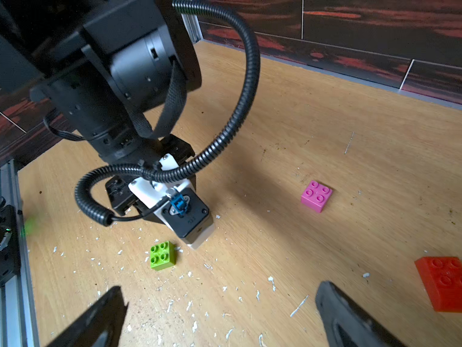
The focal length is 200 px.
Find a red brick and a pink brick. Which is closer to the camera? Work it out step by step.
Red brick: at (447, 283), depth ≈ 20.4 cm
Pink brick: at (316, 196), depth ≈ 29.0 cm
Depths: 20.4 < 29.0
Answer: red brick
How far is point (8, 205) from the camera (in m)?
0.484
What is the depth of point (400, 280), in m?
0.232
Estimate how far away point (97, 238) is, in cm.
37.8
